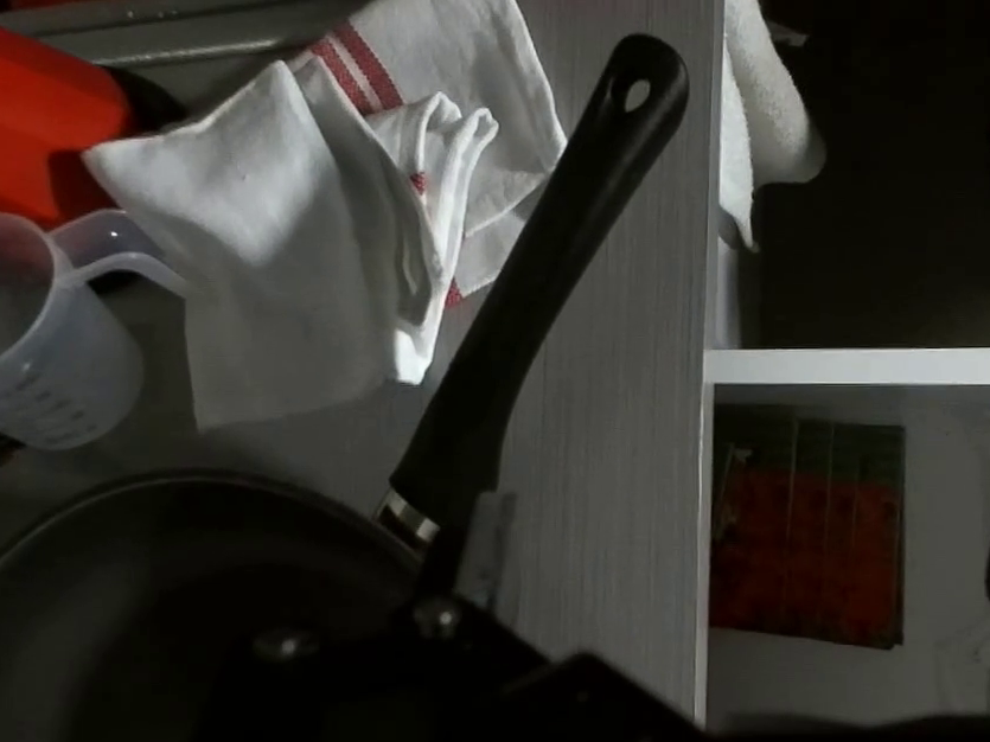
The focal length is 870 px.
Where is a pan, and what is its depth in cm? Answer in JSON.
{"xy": [192, 558], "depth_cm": 38.5}
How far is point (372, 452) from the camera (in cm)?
37.8
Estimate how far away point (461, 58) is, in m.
0.39
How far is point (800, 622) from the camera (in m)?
0.49
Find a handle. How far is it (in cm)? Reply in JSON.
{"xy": [451, 464], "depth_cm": 30.7}
